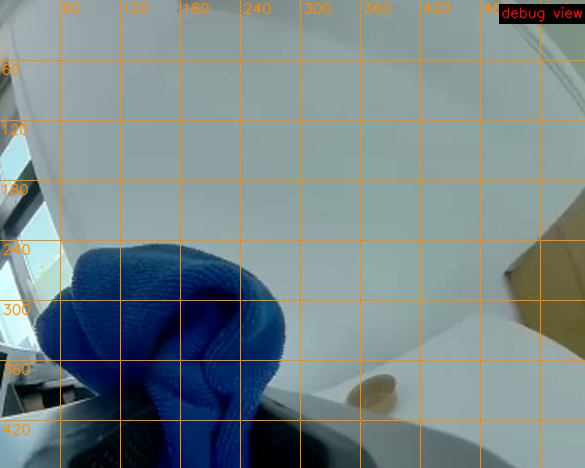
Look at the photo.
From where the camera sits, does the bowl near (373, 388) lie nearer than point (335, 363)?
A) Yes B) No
A
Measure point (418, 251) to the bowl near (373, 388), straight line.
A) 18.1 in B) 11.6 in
A
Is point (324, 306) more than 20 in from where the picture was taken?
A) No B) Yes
B
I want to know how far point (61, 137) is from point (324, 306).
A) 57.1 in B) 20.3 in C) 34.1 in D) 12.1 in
A
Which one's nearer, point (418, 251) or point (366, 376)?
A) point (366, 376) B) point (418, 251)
A
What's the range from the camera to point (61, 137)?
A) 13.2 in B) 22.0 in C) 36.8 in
C
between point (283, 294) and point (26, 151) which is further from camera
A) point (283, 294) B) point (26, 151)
B
